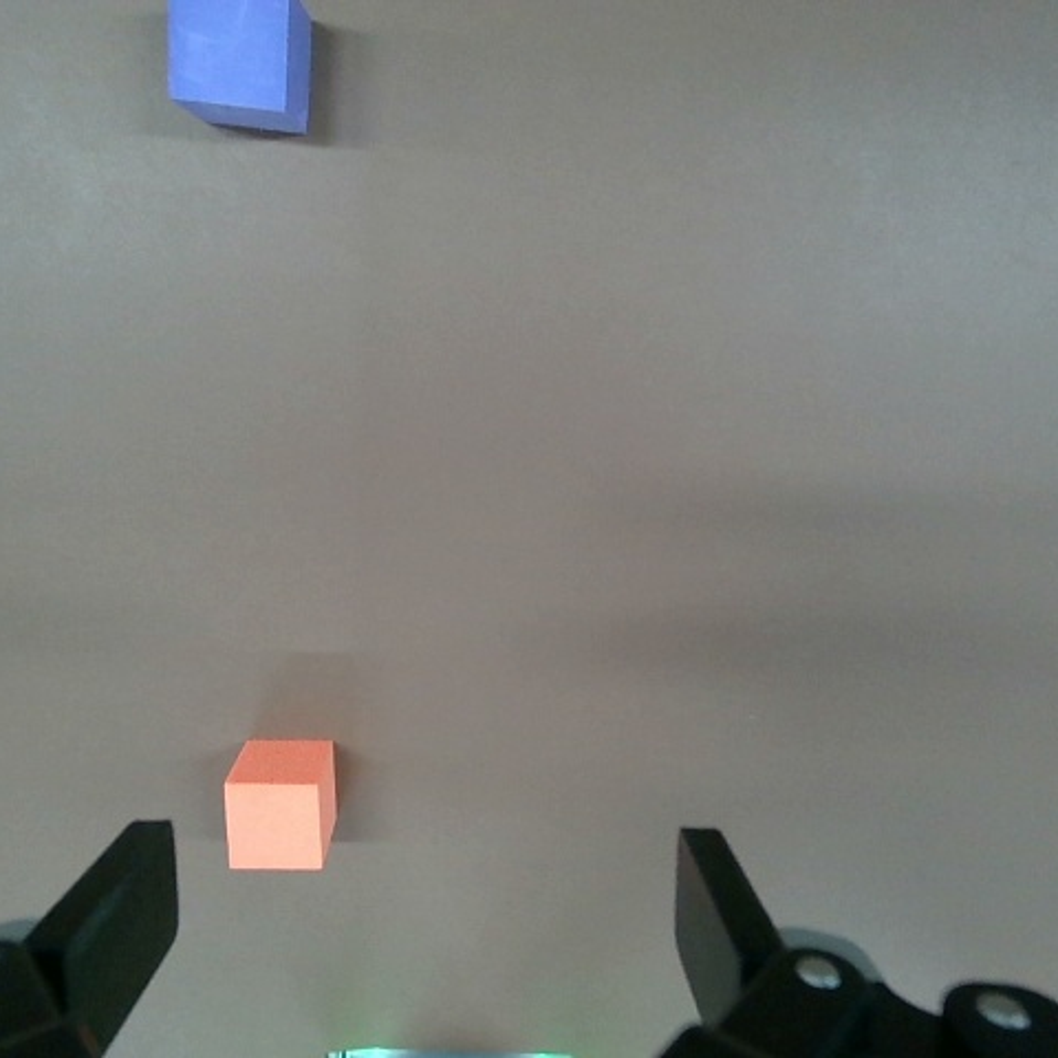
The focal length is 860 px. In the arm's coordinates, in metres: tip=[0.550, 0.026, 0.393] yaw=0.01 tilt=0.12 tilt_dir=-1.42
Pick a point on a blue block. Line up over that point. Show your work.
Blue block: pixel (236, 54)
Where the gripper would land: (456, 479)
Gap right in the picture ≈ -0.106 m
Gap up in the picture ≈ 0.232 m
Picture right, in the arm's axes = (cos(yaw), sin(yaw)) = (cos(0.01), sin(0.01)) = (1.000, 0.010)
Picture up, in the arm's axes = (-sin(yaw), cos(yaw)) = (-0.010, 1.000)
Move = gap right * picture right + gap up * picture up = -0.106 * (1.000, 0.010) + 0.232 * (-0.010, 1.000) = (-0.108, 0.231) m
Goal = tip + move = (0.550, 0.026) + (-0.108, 0.231) = (0.442, 0.257) m
Distance to move = sqrt((-0.108)^2 + 0.231^2) = 0.255 m
Lined up to begin with (within 0.02 m)? 0.255 >= 0.02, so no
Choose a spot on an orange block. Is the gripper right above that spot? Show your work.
Orange block: pixel (281, 794)
Where the gripper would land: (456, 479)
Gap right in the picture ≈ -0.115 m
Gap up in the picture ≈ -0.192 m
Picture right, in the arm's axes = (cos(yaw), sin(yaw)) = (cos(0.01), sin(0.01)) = (1.000, 0.010)
Picture up, in the arm's axes = (-sin(yaw), cos(yaw)) = (-0.010, 1.000)
Move = gap right * picture right + gap up * picture up = -0.115 * (1.000, 0.010) + (-0.192) * (-0.010, 1.000) = (-0.113, -0.193) m
Goal = tip + move = (0.550, 0.026) + (-0.113, -0.193) = (0.437, -0.167) m
Distance to move = sqrt((-0.113)^2 + (-0.193)^2) = 0.224 m
Lined up (within 0.02 m)? 0.224 >= 0.02, so no
